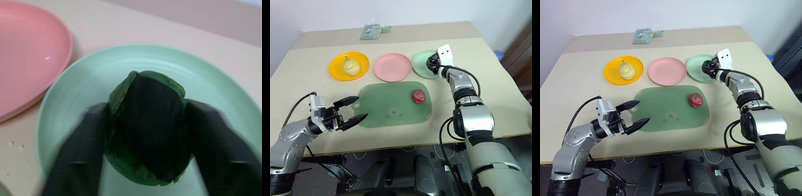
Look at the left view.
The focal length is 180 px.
(1) Can you tell how far the dark green ball seen at x=147, y=125 is from the camera?
1. 8 cm
2. 14 cm
Solution: 1. 8 cm
(2) Any idea how far the dark green ball seen at x=147, y=125 is from the spot at pixel x=172, y=61?
1. 15 cm
2. 6 cm
3. 25 cm
4. 9 cm
Solution: 1. 15 cm
(3) I'd like the distance from the camera to the spot at pixel x=238, y=109.
1. 26 cm
2. 18 cm
Solution: 2. 18 cm
(4) From the camera's viewpoint, is the spot at pixel x=71, y=99 closer in than the spot at pixel x=7, y=32?
1. No
2. Yes
Solution: 2. Yes
